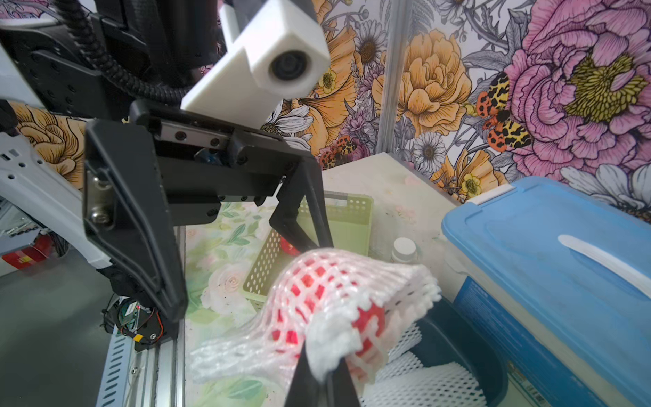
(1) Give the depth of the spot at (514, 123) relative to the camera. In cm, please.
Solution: 51.2 centimeters
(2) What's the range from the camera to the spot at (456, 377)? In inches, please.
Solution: 12.1 inches
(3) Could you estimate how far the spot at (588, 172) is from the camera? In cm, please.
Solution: 42.7 centimeters
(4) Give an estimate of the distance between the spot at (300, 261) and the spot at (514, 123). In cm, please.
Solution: 60.2 centimeters
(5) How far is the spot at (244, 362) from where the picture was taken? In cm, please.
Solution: 11.0 centimeters
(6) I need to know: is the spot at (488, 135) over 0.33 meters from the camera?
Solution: yes
